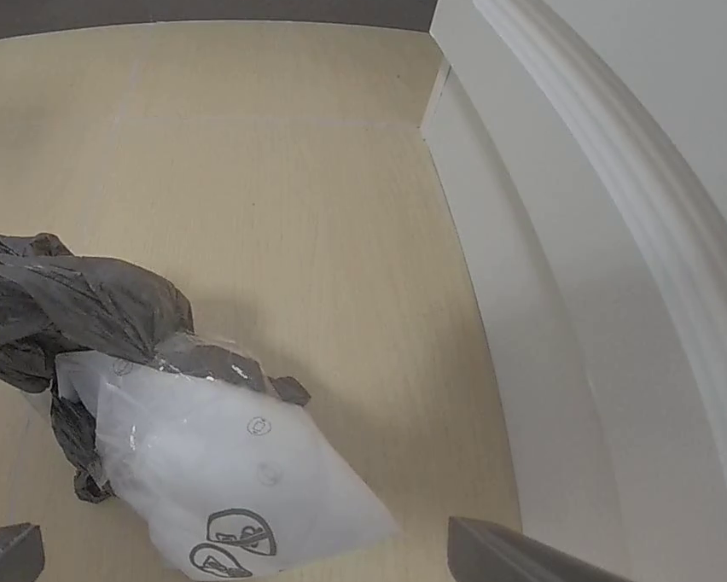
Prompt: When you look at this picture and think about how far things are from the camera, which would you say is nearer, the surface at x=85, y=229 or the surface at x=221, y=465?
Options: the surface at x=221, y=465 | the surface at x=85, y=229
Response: the surface at x=221, y=465

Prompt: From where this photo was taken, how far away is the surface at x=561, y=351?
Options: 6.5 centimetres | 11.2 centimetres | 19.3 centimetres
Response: 19.3 centimetres

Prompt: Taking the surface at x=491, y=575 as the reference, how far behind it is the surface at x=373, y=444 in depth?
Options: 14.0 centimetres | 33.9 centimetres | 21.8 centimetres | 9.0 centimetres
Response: 14.0 centimetres

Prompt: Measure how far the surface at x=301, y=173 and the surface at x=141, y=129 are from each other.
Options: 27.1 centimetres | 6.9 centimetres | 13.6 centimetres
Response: 13.6 centimetres

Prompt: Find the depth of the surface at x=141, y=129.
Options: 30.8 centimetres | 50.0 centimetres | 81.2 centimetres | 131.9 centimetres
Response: 30.8 centimetres

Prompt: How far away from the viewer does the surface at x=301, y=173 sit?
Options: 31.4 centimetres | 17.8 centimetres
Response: 31.4 centimetres

